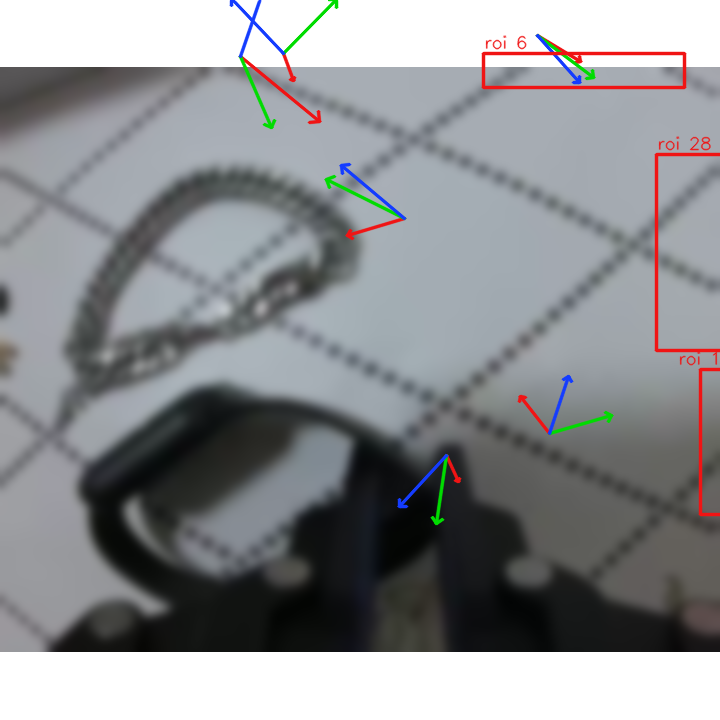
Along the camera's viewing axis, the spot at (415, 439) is 5.2 in out.
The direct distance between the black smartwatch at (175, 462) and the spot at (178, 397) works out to 0.8 in.
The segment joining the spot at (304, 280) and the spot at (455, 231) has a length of 1.5 in.
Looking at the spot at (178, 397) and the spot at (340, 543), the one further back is the spot at (178, 397).
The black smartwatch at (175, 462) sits 4.8 in from the camera.
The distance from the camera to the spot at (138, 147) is 5.7 in.
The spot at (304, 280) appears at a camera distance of 5.3 in.
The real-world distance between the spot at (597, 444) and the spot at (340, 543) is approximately 2.7 in.
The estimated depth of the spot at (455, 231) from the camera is 5.3 in.
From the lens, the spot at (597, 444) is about 5.0 in away.
